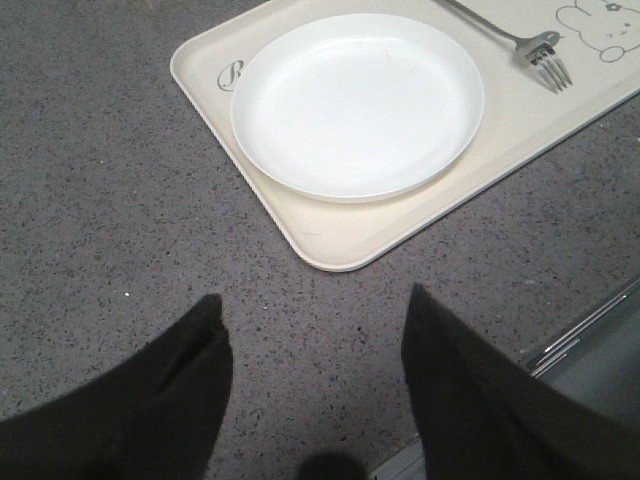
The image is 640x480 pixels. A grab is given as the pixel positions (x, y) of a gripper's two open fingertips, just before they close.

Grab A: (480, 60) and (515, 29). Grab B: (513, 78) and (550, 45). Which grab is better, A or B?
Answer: B

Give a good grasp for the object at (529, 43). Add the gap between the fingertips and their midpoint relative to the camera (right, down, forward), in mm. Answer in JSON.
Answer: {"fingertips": [[506, 74], [560, 46]], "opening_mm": 51, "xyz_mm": [163, -120, 378]}

